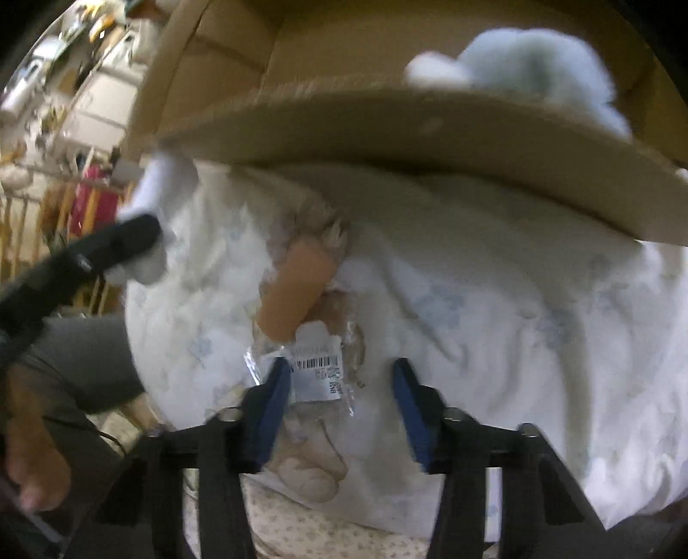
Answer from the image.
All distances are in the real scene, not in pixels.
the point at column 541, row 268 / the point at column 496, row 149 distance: 68 mm
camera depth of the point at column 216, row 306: 171 mm
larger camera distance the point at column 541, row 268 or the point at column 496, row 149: the point at column 541, row 268
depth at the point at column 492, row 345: 105 mm
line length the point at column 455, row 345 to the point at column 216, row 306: 153 mm
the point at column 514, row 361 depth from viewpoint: 100 mm
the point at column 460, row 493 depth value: 47 mm
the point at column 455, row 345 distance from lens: 112 mm
